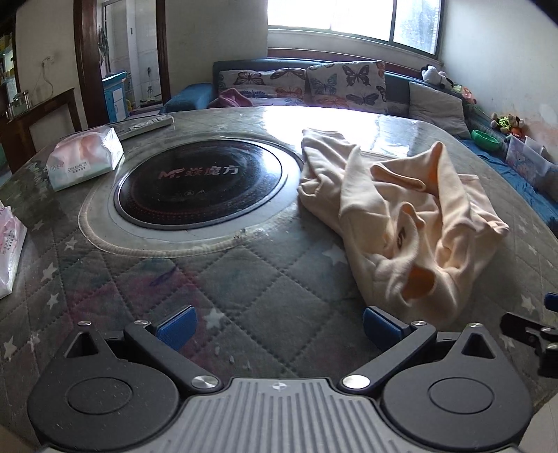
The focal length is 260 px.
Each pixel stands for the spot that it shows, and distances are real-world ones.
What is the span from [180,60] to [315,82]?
1.04 meters

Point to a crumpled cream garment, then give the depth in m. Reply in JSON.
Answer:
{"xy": [400, 216], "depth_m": 0.194}

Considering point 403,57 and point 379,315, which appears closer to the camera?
point 379,315

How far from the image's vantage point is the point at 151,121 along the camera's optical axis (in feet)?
1.53

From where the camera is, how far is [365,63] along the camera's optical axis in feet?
4.95

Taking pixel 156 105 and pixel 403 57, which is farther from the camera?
pixel 156 105

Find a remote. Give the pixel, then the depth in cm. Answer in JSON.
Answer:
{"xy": [146, 125], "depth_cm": 45.6}

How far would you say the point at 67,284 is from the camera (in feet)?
0.61

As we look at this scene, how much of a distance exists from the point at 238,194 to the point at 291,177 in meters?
0.07

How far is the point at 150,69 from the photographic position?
3.00m

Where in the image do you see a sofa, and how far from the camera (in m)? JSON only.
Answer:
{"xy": [303, 86], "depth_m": 1.597}

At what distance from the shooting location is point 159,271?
20.4 centimetres

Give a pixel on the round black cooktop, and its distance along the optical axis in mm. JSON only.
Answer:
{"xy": [198, 188], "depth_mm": 304}

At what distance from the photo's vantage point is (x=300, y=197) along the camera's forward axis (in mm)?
266

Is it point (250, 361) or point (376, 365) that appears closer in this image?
point (376, 365)

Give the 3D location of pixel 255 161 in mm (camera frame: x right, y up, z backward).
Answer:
(-36, 120, -358)

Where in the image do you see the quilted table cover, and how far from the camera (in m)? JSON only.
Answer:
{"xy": [244, 278], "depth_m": 0.204}

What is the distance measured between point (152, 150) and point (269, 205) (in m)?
0.27

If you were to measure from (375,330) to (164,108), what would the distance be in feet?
4.58

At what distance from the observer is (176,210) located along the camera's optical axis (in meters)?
0.27

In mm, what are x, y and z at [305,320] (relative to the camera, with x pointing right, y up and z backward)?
(18, -53, -180)

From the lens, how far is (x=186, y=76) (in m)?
1.60
